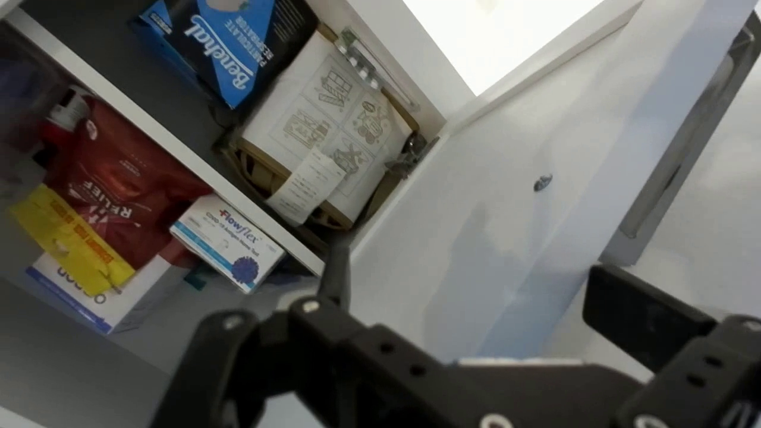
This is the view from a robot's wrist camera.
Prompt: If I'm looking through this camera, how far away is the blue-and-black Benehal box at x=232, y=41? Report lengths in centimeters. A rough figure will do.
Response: Looks like 51 centimeters.

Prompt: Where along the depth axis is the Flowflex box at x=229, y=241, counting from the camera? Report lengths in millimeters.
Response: Approximately 504 millimeters.

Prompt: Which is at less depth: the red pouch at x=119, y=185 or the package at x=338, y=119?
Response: The red pouch is in front.

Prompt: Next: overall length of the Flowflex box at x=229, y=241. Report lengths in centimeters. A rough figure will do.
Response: It's 12 centimeters long.

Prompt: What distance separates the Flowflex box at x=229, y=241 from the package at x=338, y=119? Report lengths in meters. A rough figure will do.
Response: About 0.20 meters.

